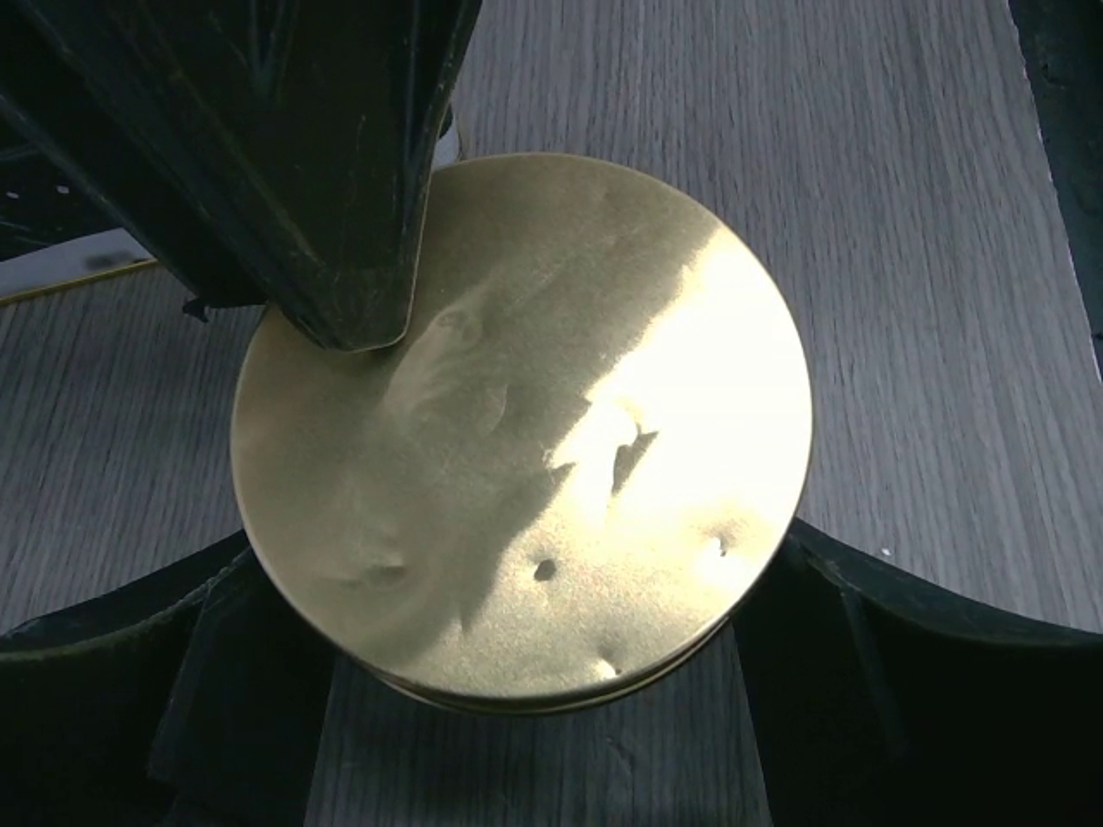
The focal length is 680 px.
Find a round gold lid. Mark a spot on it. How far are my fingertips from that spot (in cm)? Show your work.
Where the fingertips would meet: pixel (537, 500), depth ≈ 14.9 cm
Round gold lid: pixel (519, 503), depth ≈ 8.7 cm
Ahead = object depth − fingertip depth = 8.7 − 14.9 = -6.2 cm
Right of the fingertips ≈ -0.1 cm
Down from the fingertips ≈ -0.7 cm
Distance = √(ahead² + right² + down²) = √((-6.2)² + (-0.1)² + (-0.7)²) = 6.2 cm
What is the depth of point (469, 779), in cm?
13.6
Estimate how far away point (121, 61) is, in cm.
5.6
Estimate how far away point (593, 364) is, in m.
0.093
